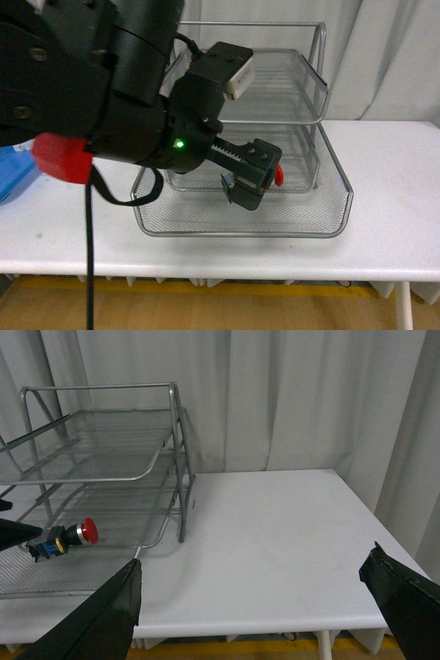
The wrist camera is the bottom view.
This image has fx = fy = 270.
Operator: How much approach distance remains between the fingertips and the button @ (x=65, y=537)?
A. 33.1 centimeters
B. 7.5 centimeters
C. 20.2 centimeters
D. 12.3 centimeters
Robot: C
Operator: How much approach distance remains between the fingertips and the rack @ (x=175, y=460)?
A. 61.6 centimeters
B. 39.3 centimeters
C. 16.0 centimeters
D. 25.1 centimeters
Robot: B
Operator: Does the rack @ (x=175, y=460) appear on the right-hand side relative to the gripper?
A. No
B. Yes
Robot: A
